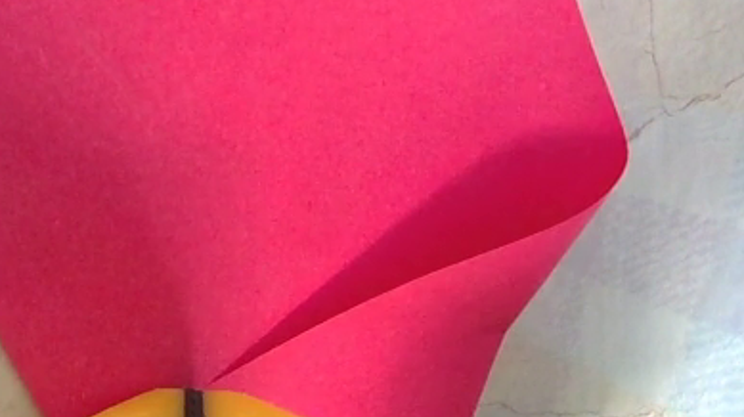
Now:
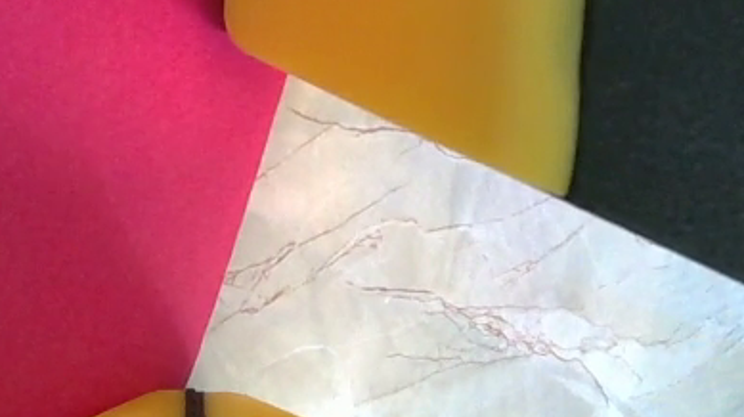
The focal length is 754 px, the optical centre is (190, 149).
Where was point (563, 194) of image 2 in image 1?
moved
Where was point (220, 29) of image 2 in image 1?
moved
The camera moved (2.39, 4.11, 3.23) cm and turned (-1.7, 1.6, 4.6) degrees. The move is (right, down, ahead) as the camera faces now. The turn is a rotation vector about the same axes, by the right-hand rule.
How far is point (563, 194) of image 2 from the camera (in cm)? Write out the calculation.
Same point in image 1: it moved, so can't triangulate
Depth ≈ 5.3 cm
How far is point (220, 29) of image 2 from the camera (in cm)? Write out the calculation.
Same point in image 1: it moved, so can't triangulate
Depth ≈ 8.2 cm
